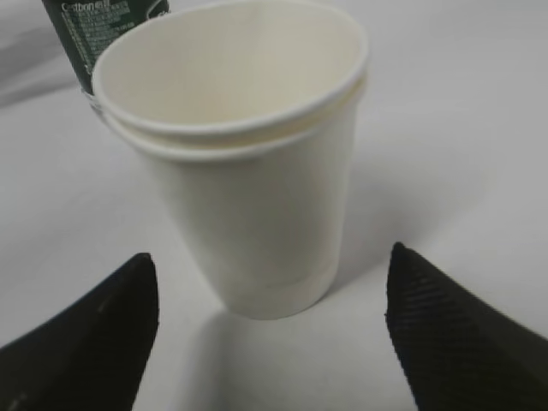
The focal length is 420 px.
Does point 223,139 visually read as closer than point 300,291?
Yes

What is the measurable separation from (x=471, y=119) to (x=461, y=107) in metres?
0.013

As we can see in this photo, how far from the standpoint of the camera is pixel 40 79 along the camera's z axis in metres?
0.334

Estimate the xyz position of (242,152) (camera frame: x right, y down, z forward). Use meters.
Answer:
(-0.007, -0.008, 0.088)

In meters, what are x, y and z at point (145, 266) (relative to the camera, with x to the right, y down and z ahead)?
(-0.034, 0.020, 0.111)

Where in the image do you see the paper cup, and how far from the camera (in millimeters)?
(249, 163), 90 millimeters

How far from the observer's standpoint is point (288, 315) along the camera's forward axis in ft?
0.483

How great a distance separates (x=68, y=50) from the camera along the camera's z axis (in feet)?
0.710

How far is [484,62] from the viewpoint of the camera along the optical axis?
0.262m

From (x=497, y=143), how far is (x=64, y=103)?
0.274m

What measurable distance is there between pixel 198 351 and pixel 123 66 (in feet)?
0.307

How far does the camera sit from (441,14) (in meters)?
0.322

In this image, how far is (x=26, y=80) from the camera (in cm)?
33.5

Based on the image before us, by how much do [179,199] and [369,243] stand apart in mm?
89

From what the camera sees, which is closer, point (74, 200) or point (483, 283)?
point (483, 283)

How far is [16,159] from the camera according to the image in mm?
248

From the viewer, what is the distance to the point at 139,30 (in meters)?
0.123

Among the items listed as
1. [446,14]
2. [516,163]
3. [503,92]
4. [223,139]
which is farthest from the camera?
[446,14]
